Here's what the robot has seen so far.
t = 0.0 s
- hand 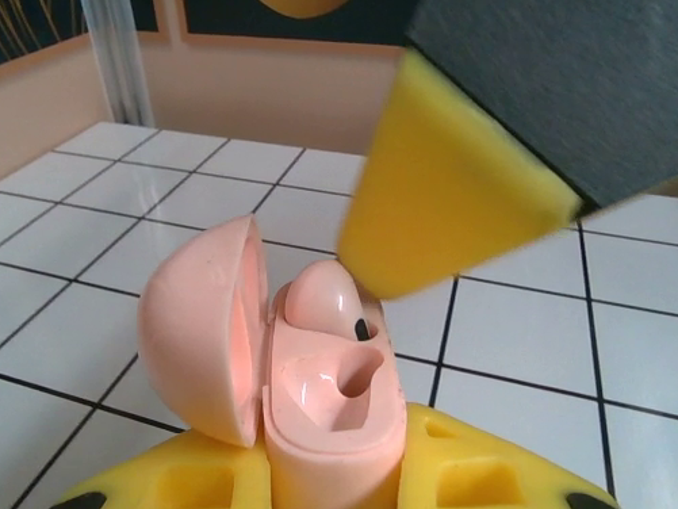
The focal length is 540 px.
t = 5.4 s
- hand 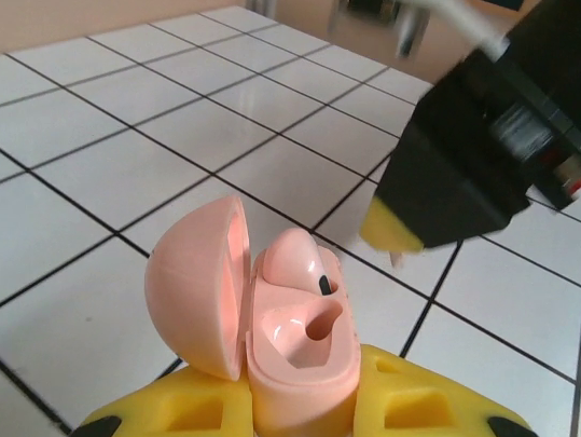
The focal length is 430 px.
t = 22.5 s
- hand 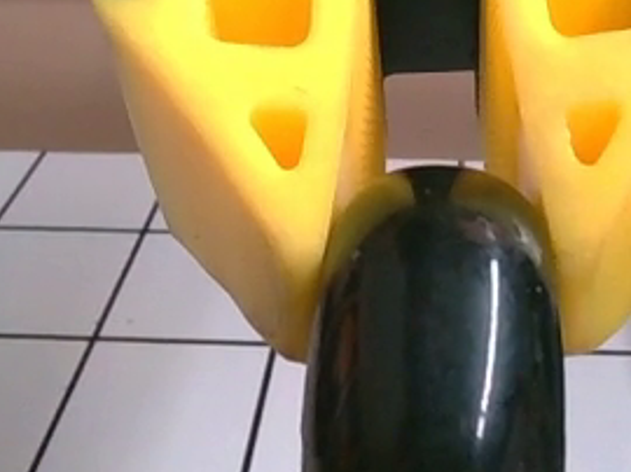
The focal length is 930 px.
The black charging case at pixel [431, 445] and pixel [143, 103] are 47 millimeters apart.
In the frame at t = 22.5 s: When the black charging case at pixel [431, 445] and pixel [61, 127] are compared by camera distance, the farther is pixel [61, 127].
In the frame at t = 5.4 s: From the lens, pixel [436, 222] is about 186 millimeters away.
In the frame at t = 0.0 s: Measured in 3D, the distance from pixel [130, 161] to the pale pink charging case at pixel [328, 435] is 604 millimeters.
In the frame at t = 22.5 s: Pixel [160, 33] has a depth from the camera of 87 millimeters.
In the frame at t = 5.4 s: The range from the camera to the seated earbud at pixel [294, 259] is 90 millimeters.
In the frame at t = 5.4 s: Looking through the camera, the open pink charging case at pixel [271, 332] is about 80 millimeters away.
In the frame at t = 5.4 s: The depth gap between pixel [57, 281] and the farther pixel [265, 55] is 325 millimeters.
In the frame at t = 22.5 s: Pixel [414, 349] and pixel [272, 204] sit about 22 millimeters from each other.
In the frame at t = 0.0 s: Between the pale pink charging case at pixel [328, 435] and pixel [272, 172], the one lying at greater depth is pixel [272, 172].
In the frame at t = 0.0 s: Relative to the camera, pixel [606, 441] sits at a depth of 317 millimeters.
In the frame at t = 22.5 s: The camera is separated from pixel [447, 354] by 63 millimeters.
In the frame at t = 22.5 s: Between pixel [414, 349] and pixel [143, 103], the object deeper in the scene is pixel [143, 103].
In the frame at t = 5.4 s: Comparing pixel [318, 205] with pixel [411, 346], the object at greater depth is pixel [318, 205].
